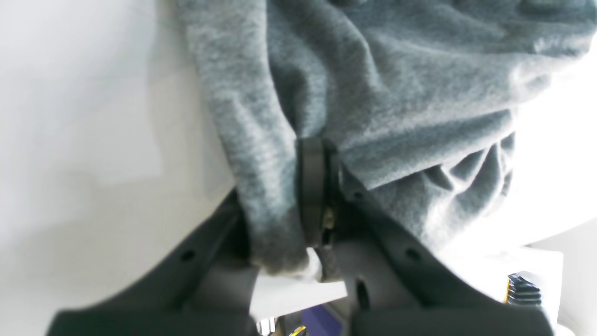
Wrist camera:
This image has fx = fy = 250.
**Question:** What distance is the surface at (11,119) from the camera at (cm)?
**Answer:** 7.6 cm.

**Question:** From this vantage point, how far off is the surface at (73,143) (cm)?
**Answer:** 8.2 cm.

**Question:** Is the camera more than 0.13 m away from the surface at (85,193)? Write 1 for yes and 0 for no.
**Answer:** 0

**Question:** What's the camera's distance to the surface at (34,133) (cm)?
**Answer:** 7.8 cm.

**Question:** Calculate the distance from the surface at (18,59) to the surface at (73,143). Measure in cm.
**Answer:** 3.0 cm.

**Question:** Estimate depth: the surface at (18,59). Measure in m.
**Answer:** 0.077 m.

